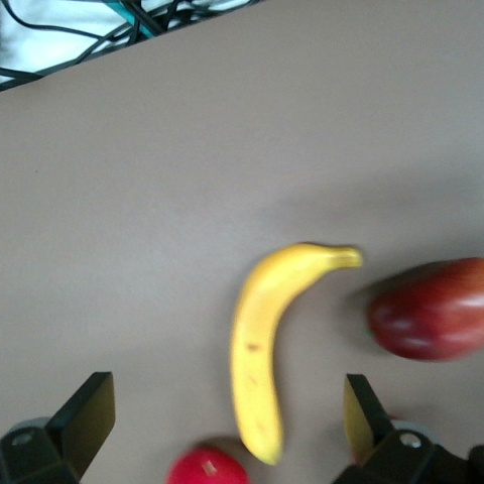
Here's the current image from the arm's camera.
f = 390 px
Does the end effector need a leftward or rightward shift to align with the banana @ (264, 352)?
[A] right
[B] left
A

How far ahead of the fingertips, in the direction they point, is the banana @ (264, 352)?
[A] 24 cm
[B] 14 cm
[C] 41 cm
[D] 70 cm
B

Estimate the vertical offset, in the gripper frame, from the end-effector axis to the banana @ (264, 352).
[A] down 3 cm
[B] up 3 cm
A

